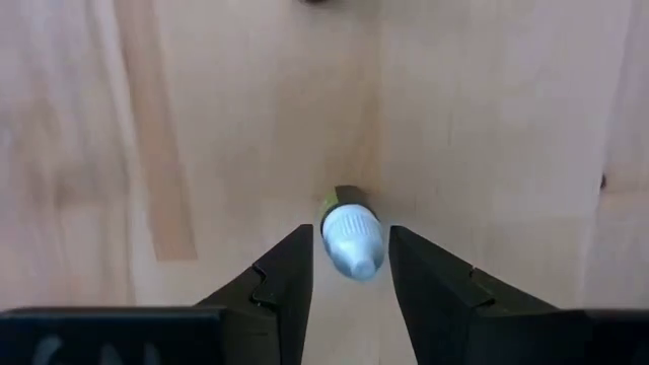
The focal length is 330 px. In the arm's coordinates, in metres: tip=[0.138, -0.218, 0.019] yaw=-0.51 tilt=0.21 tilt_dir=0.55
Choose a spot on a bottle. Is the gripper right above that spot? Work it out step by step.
Bottle: pixel (350, 224)
Going straight down, the gripper lands at: (357, 243)
Offset right in the picture ≈ -0.003 m
Offset up in the picture ≈ 0.007 m
Picture right, in the arm's axes = (cos(yaw), sin(yaw)) = (cos(-0.51), sin(-0.51)) = (0.873, -0.488)
Picture up, in the arm's axes = (-sin(yaw), cos(yaw)) = (0.488, 0.873)
Move = offset right · picture right + offset up · picture up = -0.003 · (0.873, -0.488) + 0.007 · (0.488, 0.873) = (0.001, 0.008) m
Goal = tip + move = (0.138, -0.218) + (0.001, 0.008) = (0.139, -0.210) m
Length of the move = √(0.001² + 0.008²) = 0.008 m
Lined up (within 0.02 m)? 0.008 < 0.02, so yes
